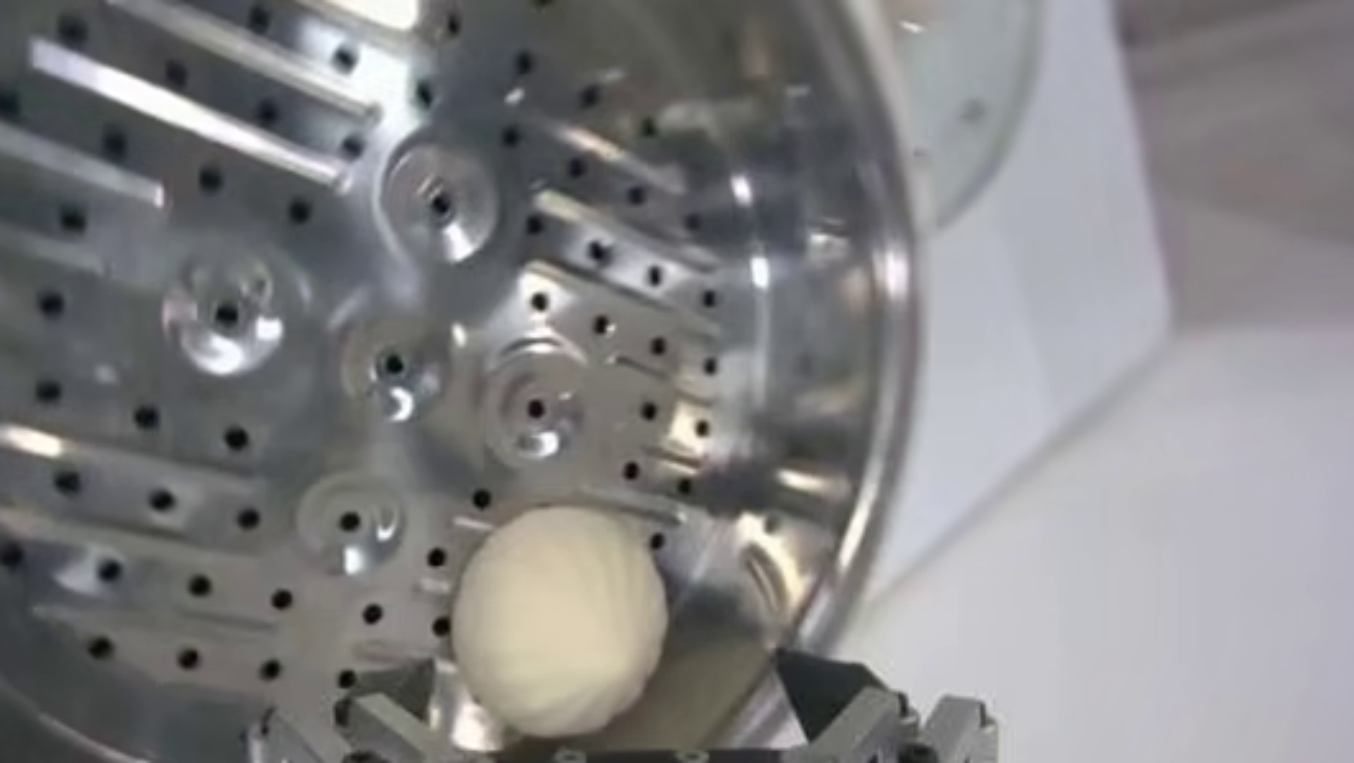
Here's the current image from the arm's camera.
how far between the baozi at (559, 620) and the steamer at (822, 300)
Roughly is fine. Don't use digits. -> fourteen centimetres
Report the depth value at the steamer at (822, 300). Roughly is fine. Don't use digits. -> twenty-eight centimetres
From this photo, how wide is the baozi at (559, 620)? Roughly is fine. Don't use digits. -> seven centimetres
